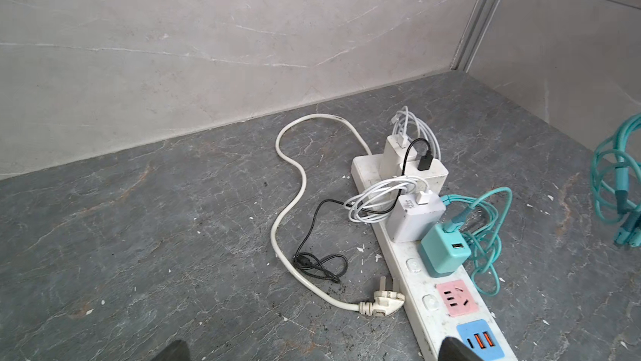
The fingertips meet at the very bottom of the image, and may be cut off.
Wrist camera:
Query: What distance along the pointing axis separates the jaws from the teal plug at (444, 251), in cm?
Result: ~15.7 centimeters
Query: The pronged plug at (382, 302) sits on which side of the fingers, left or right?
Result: right
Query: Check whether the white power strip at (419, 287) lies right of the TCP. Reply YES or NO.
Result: YES
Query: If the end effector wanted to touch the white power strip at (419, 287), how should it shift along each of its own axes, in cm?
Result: right 11.7 centimeters; down 11.0 centimeters; forward 15.6 centimeters
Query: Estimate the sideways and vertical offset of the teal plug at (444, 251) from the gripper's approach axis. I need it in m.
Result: right 0.136 meters; down 0.064 meters
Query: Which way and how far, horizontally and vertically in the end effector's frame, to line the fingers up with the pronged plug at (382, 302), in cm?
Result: right 7.5 centimeters; down 12.0 centimeters
